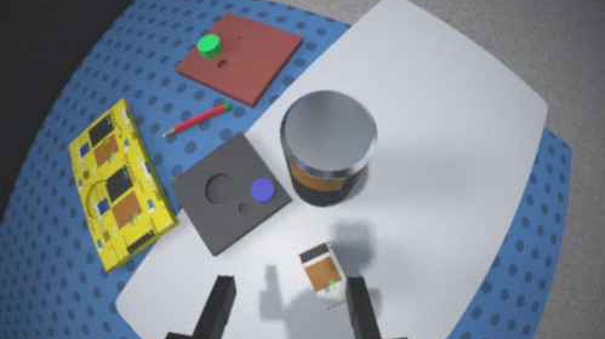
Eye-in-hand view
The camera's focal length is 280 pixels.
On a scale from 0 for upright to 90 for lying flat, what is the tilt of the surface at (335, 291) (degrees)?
90
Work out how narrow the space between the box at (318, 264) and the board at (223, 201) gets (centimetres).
5
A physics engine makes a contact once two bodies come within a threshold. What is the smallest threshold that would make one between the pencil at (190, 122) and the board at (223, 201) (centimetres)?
4
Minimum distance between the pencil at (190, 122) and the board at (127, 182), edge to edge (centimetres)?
3
